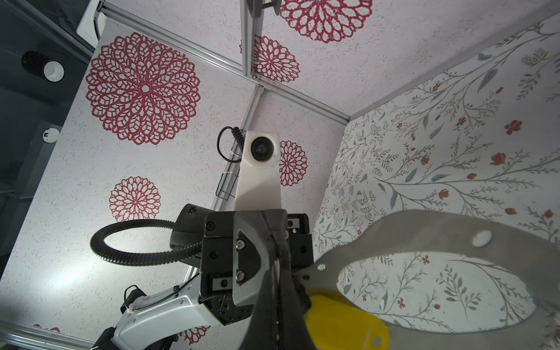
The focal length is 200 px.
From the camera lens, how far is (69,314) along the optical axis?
65.5 cm

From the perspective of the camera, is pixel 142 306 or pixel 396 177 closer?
pixel 142 306

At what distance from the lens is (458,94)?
332mm

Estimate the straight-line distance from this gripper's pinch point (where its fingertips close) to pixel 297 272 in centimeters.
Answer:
9.3

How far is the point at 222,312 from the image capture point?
0.857 ft

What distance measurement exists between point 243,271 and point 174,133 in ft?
2.301

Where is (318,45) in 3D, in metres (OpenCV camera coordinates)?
(0.104, -0.302, 0.507)

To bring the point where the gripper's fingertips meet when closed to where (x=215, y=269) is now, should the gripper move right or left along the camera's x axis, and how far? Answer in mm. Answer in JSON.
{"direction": "left", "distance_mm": 53}

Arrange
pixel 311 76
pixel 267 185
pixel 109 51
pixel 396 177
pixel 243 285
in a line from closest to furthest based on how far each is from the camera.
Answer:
pixel 243 285 < pixel 267 185 < pixel 396 177 < pixel 311 76 < pixel 109 51

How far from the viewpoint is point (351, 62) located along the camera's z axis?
0.515 meters

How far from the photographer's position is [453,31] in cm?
35.3

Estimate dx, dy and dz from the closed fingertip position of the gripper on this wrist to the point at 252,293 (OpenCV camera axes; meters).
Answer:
(-0.016, 0.025, 0.033)

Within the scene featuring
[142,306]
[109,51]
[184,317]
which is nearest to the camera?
[184,317]

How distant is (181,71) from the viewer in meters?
0.728

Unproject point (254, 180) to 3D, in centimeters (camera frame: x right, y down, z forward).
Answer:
(-2.3, 0.9, 19.2)

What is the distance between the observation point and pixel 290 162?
78.5 cm

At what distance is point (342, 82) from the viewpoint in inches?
23.91

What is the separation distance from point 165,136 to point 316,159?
577 millimetres

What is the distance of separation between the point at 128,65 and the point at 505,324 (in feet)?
3.418

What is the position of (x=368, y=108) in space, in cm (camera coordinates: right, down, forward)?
(29.8, -19.3, 65.0)

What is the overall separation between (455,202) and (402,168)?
12.9 cm

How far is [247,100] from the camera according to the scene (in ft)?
2.492

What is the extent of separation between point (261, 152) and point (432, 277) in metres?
0.294

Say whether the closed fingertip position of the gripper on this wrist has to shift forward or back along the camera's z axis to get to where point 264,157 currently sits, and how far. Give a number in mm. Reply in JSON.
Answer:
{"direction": "forward", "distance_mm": 93}

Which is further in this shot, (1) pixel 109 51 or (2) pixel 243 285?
(1) pixel 109 51

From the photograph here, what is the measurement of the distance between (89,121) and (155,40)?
0.352 meters

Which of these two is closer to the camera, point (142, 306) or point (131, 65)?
point (142, 306)
